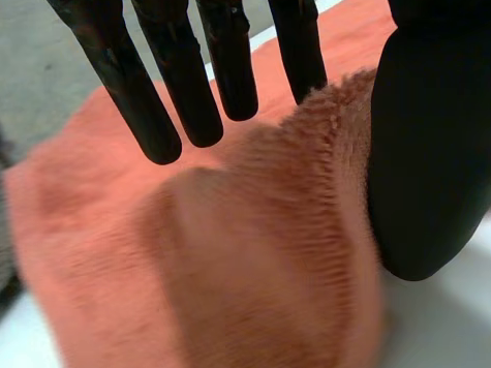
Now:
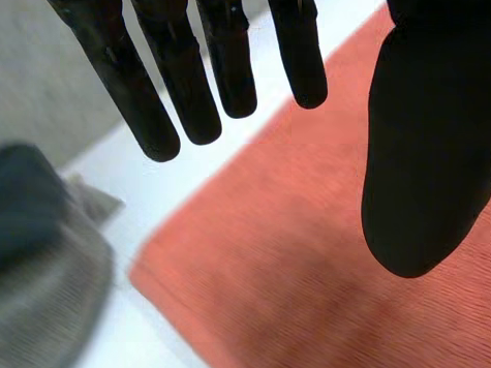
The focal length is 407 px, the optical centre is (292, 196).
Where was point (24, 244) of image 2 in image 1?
out of view
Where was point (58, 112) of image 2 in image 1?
[57, 85]
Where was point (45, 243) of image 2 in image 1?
out of view
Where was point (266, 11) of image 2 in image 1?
hidden
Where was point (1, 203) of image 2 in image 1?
out of view
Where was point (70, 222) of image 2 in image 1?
out of view
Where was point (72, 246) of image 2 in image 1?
out of view
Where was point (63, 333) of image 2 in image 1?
out of view
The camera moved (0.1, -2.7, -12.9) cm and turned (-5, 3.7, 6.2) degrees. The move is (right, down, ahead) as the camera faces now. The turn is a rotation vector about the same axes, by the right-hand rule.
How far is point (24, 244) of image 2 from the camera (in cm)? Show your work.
Match in image 1: out of view, so can't triangulate
Depth ≈ 28.6 cm
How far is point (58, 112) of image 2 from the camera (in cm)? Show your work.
Match in image 1: (57, 85)
Lens distortion: small
Corrected for the turn = (57, 85) rotated by (5, -3.7, -6.2) degrees = (0, 70)
Disparity in x = 0 - 58 = -58 px
Pixels from centre = 0 - 292 = -292 px
Depth = (focal length · move right - pixels from centre · move ahead) / disparity = (407 · 0.1 - (-292) · (-12.9)) / (-58) = (40.7 - 3766.8) / (-58) = -3726.1 / (-58) = 64.2 cm
